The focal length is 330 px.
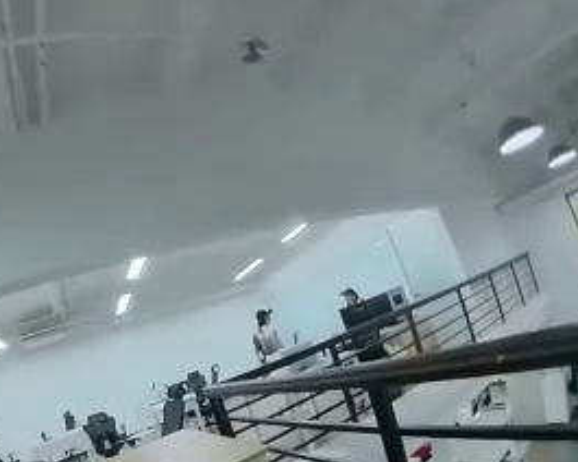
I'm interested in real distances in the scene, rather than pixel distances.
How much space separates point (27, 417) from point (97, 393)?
144.6cm

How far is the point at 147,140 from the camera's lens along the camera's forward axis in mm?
2674

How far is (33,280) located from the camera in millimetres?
1829

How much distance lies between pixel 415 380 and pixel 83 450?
5913mm

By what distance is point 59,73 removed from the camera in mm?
2147

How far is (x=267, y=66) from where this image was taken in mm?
3322

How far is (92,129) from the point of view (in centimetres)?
243.9

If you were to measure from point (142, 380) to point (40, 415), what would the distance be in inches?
83.30

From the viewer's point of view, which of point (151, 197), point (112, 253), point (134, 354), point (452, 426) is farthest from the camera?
point (134, 354)

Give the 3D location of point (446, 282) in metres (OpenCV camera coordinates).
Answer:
(2.448, 0.672, 5.198)

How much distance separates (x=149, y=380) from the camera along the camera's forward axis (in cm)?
526.5

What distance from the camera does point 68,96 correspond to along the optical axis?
234.9 centimetres

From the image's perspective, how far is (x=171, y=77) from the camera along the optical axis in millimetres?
2840

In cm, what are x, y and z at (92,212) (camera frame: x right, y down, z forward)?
(-142.3, -21.5, 221.6)

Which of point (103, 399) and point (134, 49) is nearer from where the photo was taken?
point (134, 49)

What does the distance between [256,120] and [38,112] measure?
1984mm

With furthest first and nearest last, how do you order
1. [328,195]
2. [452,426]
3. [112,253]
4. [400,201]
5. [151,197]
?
1. [400,201]
2. [328,195]
3. [151,197]
4. [112,253]
5. [452,426]

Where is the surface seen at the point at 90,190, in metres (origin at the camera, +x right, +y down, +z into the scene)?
(-1.456, -0.390, 2.264)

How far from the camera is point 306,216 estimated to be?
3.395m

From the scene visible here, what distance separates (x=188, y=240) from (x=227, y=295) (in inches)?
164.11

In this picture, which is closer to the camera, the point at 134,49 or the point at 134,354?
the point at 134,49

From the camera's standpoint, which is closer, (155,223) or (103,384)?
(155,223)

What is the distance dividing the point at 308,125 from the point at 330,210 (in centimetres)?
97.2
